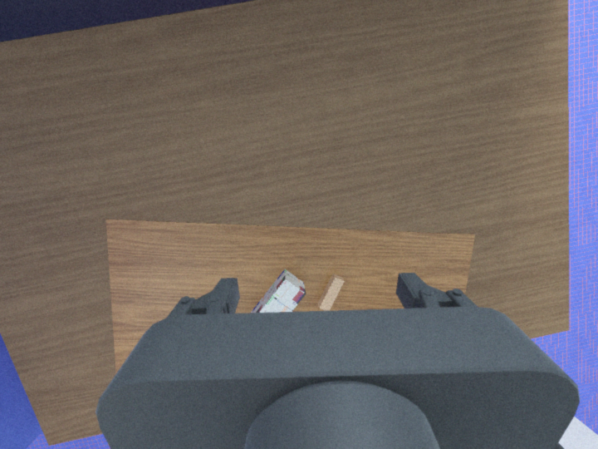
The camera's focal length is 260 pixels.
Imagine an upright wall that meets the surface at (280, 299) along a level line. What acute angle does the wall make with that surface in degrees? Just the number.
90
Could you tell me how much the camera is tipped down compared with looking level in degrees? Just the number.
80
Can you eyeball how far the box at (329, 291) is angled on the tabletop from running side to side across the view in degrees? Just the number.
65
